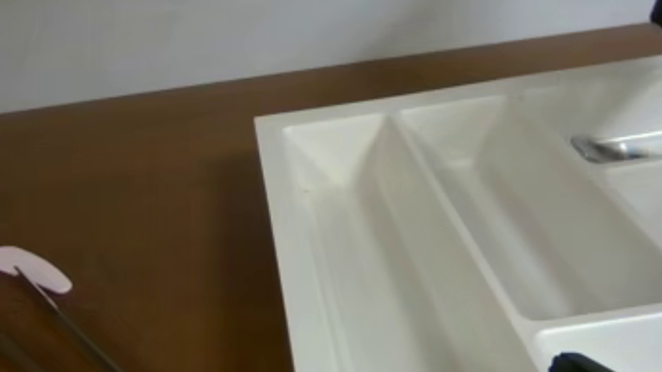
* **nearer to lens (the spot at pixel x=279, y=353 / the spot at pixel x=645, y=41):** spot at pixel x=279, y=353
* **d(the spot at pixel x=485, y=77, the spot at pixel x=510, y=229) (mm):** 219
* **farther object (the spot at pixel x=46, y=351 | the spot at pixel x=510, y=229):** spot at pixel x=510, y=229
* **the spot at pixel x=645, y=41 ↔ the spot at pixel x=46, y=351 distance (mm):** 576
* **the spot at pixel x=149, y=327 depth (from camera) (mm):** 343
* **3D distance between the spot at pixel x=149, y=327 and the spot at pixel x=107, y=304 (mm):** 36
* **the spot at pixel x=107, y=304/the spot at pixel x=485, y=77 farther from lens:** spot at pixel x=485, y=77
